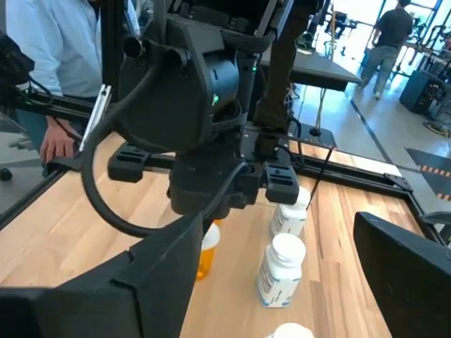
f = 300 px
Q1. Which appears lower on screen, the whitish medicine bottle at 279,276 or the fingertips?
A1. the whitish medicine bottle at 279,276

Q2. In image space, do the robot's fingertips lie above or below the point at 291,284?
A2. above

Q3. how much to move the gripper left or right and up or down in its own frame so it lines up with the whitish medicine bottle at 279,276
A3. right 0.7 inches, down 6.9 inches

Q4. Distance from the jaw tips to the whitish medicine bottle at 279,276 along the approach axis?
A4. about 7.2 inches

